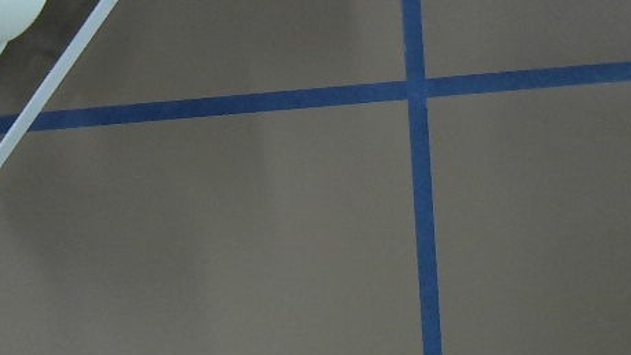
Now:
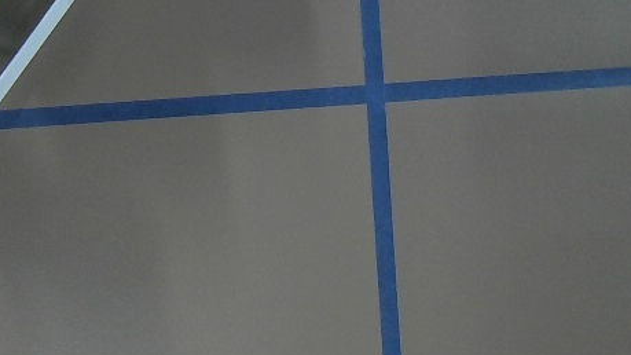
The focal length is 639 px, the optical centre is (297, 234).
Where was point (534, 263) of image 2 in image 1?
[579, 261]
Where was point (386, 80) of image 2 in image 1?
[428, 75]
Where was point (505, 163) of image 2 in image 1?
[549, 158]
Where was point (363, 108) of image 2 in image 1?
[404, 103]
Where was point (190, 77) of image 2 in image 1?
[230, 76]
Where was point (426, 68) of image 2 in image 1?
[468, 63]
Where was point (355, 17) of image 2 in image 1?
[395, 12]
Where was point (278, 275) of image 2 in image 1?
[318, 273]
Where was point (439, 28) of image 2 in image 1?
[481, 22]
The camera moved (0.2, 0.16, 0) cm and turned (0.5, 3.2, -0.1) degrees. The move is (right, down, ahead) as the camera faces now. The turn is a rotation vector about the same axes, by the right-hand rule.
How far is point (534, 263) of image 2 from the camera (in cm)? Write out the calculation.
In image 1: (579, 261)
Lens distortion: small
Without the rotation = (579, 261) rotated by (-0.5, -3.2, 0.1) degrees = (537, 266)
Disparity in x = 537 - 534 = 3 px, too small to triangulate
Estimated depth ≈ 34.3 cm
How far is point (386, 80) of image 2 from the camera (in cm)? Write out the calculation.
In image 1: (428, 75)
Lens distortion: small
Without the rotation = (428, 75) rotated by (-0.5, -3.2, 0.1) degrees = (391, 83)
Disparity in x = 391 - 386 = 5 px, too small to triangulate
Estimated depth ≈ 33.7 cm
